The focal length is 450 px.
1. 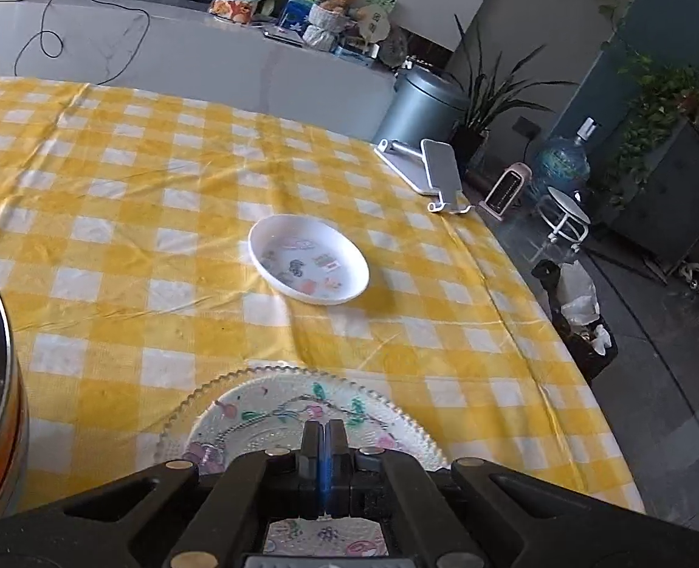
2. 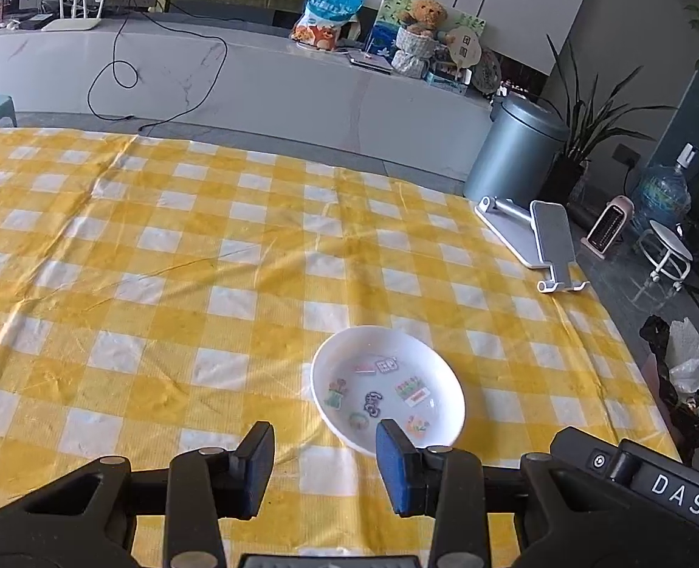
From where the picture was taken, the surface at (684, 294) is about 1655 mm away.
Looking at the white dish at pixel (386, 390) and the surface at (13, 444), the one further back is the white dish at pixel (386, 390).
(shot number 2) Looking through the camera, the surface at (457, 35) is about 1393 mm away.
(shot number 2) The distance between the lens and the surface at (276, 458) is 214 mm.
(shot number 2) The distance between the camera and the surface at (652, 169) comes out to 1764 mm.
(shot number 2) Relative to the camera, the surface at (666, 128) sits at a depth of 1691 mm.
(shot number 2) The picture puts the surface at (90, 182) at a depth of 339 mm.
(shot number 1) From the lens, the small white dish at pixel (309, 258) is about 348 mm away.
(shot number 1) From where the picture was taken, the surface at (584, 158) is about 1993 mm away.
